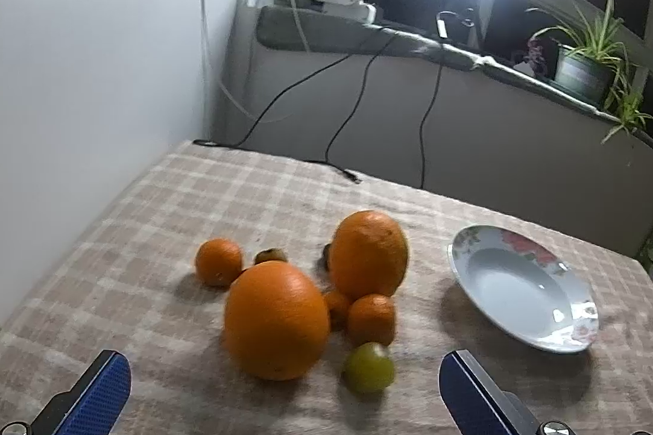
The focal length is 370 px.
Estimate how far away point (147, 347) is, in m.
0.227
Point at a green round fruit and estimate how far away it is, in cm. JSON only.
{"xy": [369, 367], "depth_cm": 21.7}
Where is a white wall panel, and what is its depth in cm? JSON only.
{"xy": [52, 56], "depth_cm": 22.0}
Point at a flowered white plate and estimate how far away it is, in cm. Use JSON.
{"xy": [522, 297], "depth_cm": 31.5}
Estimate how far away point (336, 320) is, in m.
0.263
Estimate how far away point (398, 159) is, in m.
0.716
